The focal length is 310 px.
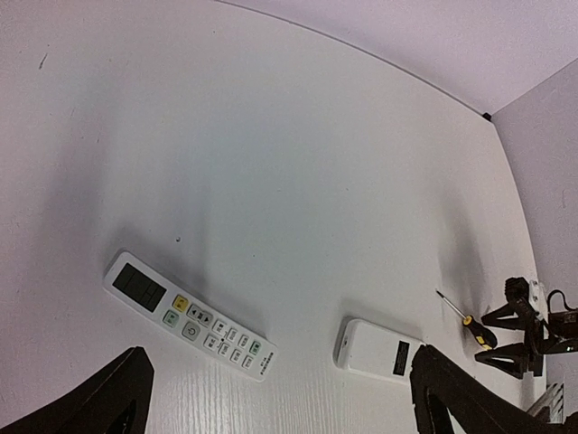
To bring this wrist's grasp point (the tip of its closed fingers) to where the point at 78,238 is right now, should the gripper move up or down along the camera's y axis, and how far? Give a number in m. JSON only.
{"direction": "up", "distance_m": 0.031}

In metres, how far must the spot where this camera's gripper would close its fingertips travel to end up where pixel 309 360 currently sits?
0.19

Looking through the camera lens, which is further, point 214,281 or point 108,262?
point 214,281

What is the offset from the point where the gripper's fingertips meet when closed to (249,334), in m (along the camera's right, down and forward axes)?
(-0.024, 0.046, 0.140)

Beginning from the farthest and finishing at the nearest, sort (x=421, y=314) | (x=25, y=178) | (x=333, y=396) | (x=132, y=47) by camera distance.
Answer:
(x=421, y=314), (x=132, y=47), (x=333, y=396), (x=25, y=178)

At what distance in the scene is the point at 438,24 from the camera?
44.9cm

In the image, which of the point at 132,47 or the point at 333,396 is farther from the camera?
the point at 132,47

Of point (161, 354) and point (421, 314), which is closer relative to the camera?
point (161, 354)

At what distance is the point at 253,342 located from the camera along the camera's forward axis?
0.23m

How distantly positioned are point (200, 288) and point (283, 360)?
0.10 metres

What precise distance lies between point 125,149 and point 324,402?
305 millimetres

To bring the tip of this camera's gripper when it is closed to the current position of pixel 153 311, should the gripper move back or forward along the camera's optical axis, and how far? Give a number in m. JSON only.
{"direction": "forward", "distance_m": 0.115}

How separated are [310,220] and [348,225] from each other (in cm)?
4.9

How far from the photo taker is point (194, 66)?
0.33 meters

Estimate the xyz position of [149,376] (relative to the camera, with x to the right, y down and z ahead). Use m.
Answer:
(-0.047, 0.059, 0.093)

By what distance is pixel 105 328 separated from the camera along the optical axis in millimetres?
203

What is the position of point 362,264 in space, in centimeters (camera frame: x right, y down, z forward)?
(9.0, 5.8, 32.7)

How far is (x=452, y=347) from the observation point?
1.135ft

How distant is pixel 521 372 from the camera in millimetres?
274

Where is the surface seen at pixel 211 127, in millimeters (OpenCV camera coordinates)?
(-71, -87, 307)

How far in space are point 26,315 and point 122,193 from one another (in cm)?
13.5

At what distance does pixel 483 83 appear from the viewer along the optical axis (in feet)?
1.96

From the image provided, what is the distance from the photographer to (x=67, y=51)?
0.859ft

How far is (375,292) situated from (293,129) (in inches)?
8.18

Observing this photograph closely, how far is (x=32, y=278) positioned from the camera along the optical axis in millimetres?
188

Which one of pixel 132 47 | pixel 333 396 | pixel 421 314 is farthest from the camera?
pixel 421 314

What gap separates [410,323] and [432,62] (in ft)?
1.73
